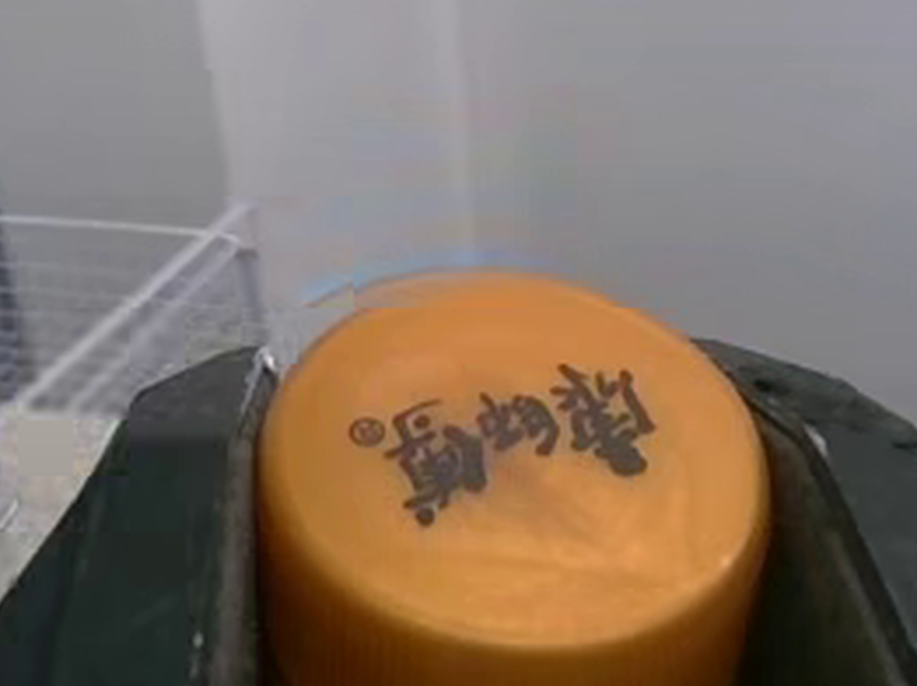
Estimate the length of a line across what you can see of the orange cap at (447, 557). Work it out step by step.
Real size ≈ 2.7 cm
Edge pixels: (258, 520), (749, 618)
Size in the image = sqrt((749 - 258)^2 + (618 - 520)^2) = 501 px
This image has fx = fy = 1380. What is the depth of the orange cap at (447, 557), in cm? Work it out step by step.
Depth = focal length * real size / size in the image = 1380 * 2.7 / 501 = 7.4 cm
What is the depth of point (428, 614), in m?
0.070
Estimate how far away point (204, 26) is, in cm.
90.3
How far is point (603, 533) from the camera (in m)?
0.073
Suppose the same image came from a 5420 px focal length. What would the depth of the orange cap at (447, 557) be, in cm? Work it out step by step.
Depth = focal length * real size / size in the image = 5420 * 2.7 / 501 = 29.2 cm
